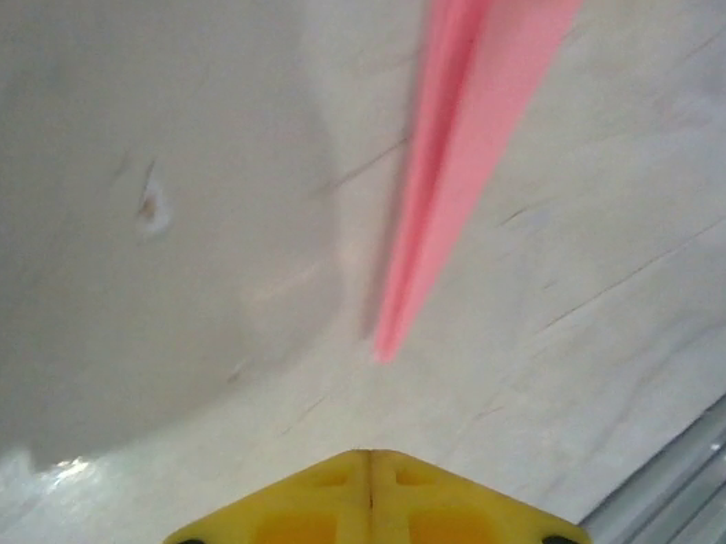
Which object lies further away from the lens, the spot at pixel (399,449) or the spot at pixel (717,355)?
The spot at pixel (717,355).
i need the depth for the spot at pixel (593,81)
Use millimeters.
139 mm.
Estimate the camera's range to the spot at pixel (337,511). Use millimeters.
70 mm.
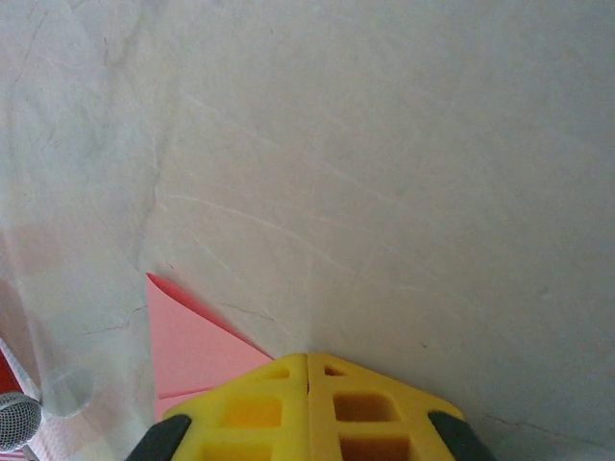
i need the depth for the spot at pixel (436,390)
Use millimeters.
72 mm.
Estimate the camera's range to the spot at pixel (371,184). Use millimeters.
68 mm.
